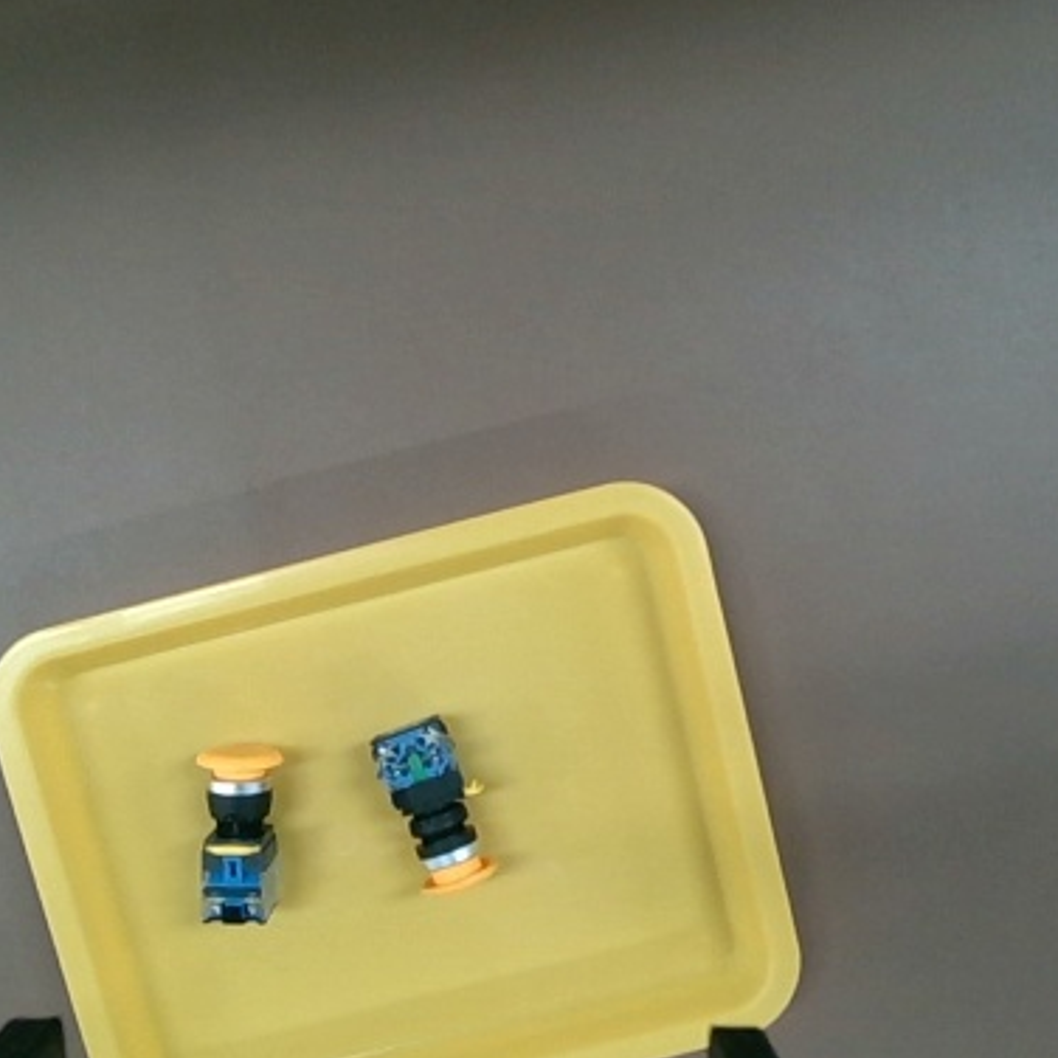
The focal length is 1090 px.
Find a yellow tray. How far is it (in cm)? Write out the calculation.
Position in the image: (555, 623)
Edge pixels: (48, 918), (749, 743)
Size in pixels = √((749 - 48)² + (918 - 743)²) = 723 px
Real size ≈ 33.0 cm
Distance from the camera = focal length × real size / size in pixels = 1090 × 33.0 / 723 = 49.8 cm
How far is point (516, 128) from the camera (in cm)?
49.6
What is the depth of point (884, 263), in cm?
50.1
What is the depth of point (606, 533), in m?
0.507
